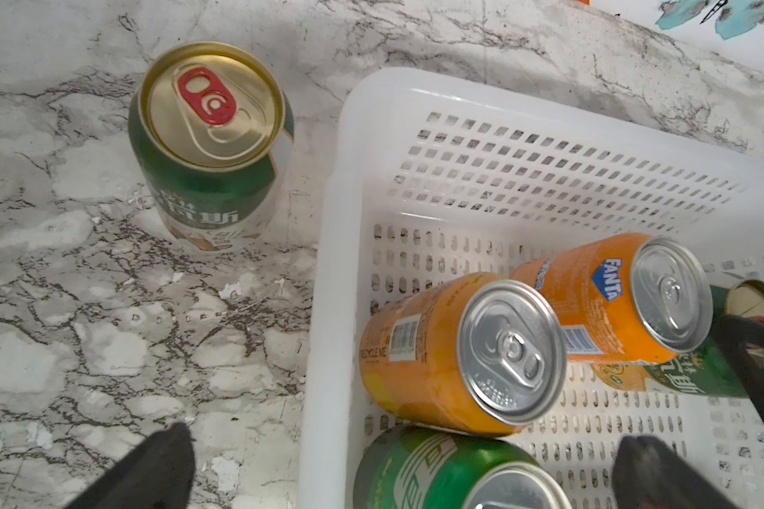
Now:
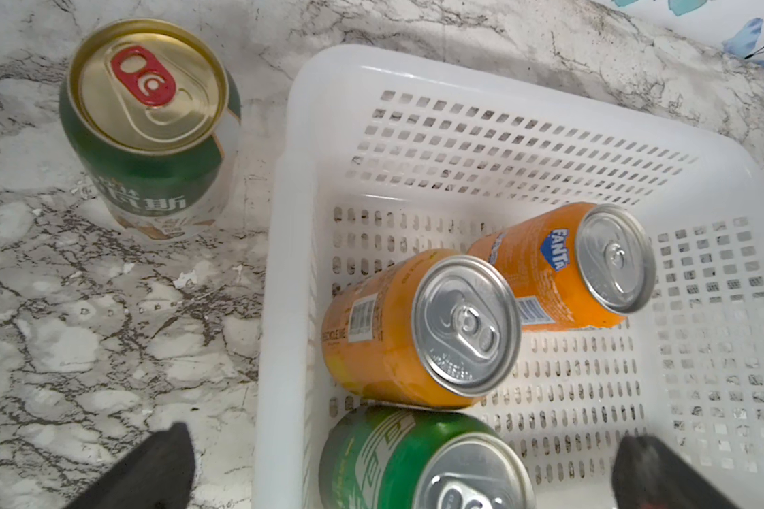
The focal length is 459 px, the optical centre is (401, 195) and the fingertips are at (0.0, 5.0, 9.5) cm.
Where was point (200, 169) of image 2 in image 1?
[254, 186]
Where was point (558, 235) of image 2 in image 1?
[611, 265]
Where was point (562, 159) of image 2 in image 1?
[605, 184]
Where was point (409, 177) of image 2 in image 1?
[449, 198]
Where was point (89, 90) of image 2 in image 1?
[157, 109]
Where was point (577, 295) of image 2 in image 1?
[630, 328]
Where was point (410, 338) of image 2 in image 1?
[455, 361]
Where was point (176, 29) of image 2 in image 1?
[237, 51]
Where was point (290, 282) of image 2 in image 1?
[338, 298]
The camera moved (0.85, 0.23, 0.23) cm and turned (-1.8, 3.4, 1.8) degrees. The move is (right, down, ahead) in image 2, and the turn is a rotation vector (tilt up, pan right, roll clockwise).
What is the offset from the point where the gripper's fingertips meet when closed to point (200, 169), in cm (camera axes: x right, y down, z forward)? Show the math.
Same point in image 1: (254, 186)
Lens distortion: small
Corrected for the turn = (254, 186) rotated by (1.8, -3.4, -1.8) degrees = (223, 176)
Parallax in x = 223 - 200 = 23 px
Pixels from centre = 223 - 401 = -178 px
Depth = (focal length · move right - pixels from centre · move ahead) / parallax = (459 · 0.85 - (-178) · 0.23) / 23 = (390.15 - (-40.94)) / 23 = 431.09 / 23 = 18.7 cm
Right of the camera = (x - centre x) · depth / focal length = (200 - 401) · 18.7 / 459 = -8.2 cm
Down from the camera = (y - centre y) · depth / focal length = (169 - 195) · 18.7 / 459 = -1.1 cm
Offset = (right, down, depth) - fingertips = (-8.2, -1.1, 18.7) - (0.0, 5.0, 9.5) = (-8.2, -6.1, 9.2) cm
Is that point where the fingertips would close? no
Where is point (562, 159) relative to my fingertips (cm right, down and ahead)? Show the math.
Same point in image 1: (605, 184)
Lens distortion: small
Corrected for the turn = (605, 184) rotated by (1.8, -3.4, -1.8) degrees = (573, 164)
Parallax in x = 573 - 562 = 11 px
Pixels from centre = 573 - 401 = 172 px
Depth = (focal length · move right - pixels from centre · move ahead) / parallax = (459 · 0.85 - 172 · 0.23) / 11 = (390.15 - 39.56) / 11 = 350.59 / 11 = 31.9 cm
Right of the camera ≈ 11.1 cm
Down from the camera ≈ -2.3 cm
Offset = (right, down, depth) - fingertips = (11.1, -2.3, 31.9) - (0.0, 5.0, 9.5) = (11.1, -7.3, 22.4) cm
Is that point where the fingertips would close? no
